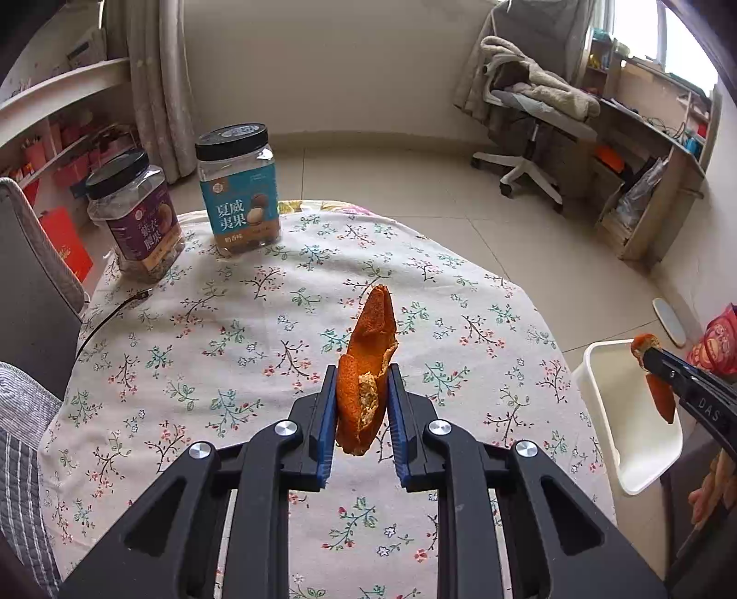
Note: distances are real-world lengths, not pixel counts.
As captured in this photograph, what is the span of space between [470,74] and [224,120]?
4.294ft

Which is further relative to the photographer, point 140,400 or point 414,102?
point 414,102

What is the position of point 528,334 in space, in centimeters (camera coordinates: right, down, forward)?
(20.1, 3.5, 30.2)

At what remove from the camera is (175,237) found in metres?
0.337

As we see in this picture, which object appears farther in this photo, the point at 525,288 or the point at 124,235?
the point at 525,288

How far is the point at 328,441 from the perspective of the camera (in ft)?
0.252

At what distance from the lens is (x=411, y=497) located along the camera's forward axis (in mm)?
189

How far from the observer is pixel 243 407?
232mm

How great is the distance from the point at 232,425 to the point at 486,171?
1639 millimetres

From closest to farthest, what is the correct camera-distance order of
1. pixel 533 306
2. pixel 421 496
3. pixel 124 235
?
pixel 421 496
pixel 124 235
pixel 533 306

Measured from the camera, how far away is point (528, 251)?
88.4 centimetres

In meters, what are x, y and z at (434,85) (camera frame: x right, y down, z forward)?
(0.385, -1.185, 1.162)

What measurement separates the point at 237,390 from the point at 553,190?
5.120ft

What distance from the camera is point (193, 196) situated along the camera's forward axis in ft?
3.341

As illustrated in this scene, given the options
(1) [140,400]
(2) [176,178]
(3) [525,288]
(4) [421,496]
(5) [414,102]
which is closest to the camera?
(4) [421,496]

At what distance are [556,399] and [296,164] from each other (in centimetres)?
135.5

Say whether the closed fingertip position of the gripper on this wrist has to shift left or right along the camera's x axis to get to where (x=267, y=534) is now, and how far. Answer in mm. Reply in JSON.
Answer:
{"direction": "left", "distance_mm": 18}

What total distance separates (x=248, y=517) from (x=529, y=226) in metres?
1.270

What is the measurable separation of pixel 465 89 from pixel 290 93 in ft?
2.955

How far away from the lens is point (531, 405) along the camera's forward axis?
0.796ft

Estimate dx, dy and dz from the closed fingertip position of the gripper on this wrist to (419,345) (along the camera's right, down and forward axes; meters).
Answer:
(0.059, 0.007, 0.157)

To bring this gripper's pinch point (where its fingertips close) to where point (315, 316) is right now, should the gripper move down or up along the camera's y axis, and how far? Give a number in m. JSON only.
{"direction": "up", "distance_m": 0.023}

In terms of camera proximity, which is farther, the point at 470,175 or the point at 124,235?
the point at 470,175

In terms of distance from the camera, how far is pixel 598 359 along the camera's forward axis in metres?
0.303

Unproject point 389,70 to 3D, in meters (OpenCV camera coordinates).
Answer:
(0.137, -1.205, 1.083)

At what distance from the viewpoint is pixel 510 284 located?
1.217 ft

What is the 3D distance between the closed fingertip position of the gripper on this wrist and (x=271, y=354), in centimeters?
16.8
